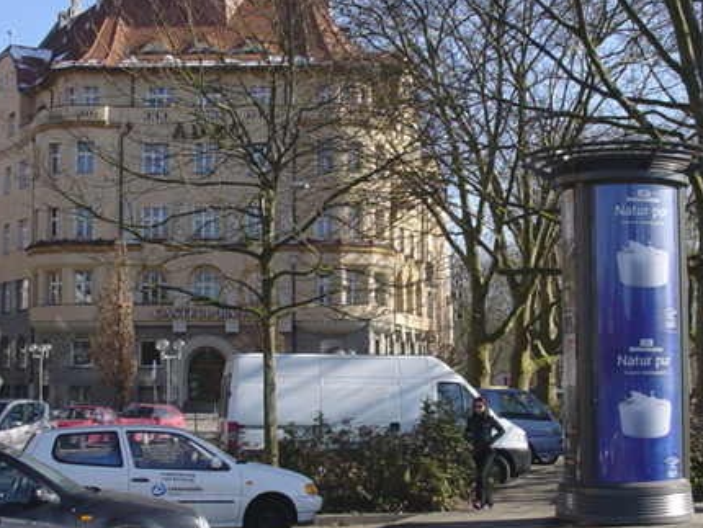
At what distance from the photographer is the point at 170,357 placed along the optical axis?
5966cm

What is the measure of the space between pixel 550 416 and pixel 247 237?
11624 mm

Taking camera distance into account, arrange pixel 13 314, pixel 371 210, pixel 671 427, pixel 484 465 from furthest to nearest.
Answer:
pixel 13 314, pixel 371 210, pixel 484 465, pixel 671 427

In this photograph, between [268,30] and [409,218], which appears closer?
[268,30]

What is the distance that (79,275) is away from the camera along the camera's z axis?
2618 inches

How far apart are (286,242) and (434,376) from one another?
4496 mm

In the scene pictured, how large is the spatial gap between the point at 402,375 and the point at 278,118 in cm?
536

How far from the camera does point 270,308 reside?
61.9 feet

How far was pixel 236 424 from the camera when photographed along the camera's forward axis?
20507 millimetres

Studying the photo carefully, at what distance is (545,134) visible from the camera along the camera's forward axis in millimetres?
27260

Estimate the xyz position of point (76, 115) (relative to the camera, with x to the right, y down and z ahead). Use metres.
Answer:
(-12.73, -6.87, 57.55)

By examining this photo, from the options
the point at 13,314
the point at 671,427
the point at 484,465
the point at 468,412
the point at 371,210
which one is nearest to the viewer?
the point at 671,427

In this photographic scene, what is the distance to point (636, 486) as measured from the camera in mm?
13525

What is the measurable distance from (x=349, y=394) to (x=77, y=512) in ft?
39.0

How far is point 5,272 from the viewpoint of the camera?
245 feet

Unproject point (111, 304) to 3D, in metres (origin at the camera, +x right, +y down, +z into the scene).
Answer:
(-11.16, 1.91, 57.87)

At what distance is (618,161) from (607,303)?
1.61 meters

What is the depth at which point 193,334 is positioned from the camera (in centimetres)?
6601

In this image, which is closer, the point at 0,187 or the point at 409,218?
the point at 409,218

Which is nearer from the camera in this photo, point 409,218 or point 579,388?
point 579,388

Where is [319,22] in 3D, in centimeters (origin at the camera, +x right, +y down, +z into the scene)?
(-52, -395, 2029)

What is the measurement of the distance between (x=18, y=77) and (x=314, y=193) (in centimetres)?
5116

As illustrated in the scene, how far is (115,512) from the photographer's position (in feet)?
34.6
